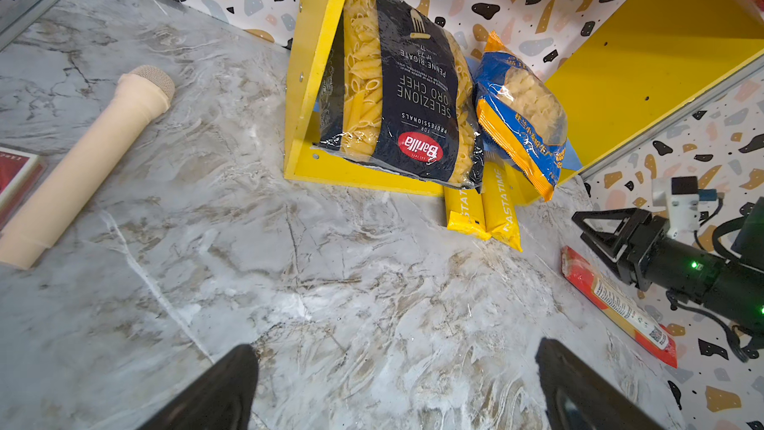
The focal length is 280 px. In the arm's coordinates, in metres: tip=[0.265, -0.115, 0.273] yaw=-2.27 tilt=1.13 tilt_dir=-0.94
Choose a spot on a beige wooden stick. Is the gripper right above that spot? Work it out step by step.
Beige wooden stick: at (83, 169)
Where the gripper would land: (278, 397)
Offset right in the picture ≈ -0.223 m
Offset up in the picture ≈ 0.173 m
Picture right, in the arm's axes = (cos(yaw), sin(yaw)) = (cos(-2.27), sin(-2.27)) = (-0.644, -0.765)
Picture up, in the arm's axes = (-sin(yaw), cos(yaw)) = (0.765, -0.644)
Move = offset right * picture right + offset up * picture up = -0.223 * (-0.644, -0.765) + 0.173 * (0.765, -0.644) = (0.276, 0.059) m
Goal = tip + move = (0.265, -0.115) + (0.276, 0.059) = (0.541, -0.056) m
Distance to move = sqrt(0.276^2 + 0.059^2) = 0.282 m
Lined up (within 0.02 m)? 0.282 >= 0.02, so no
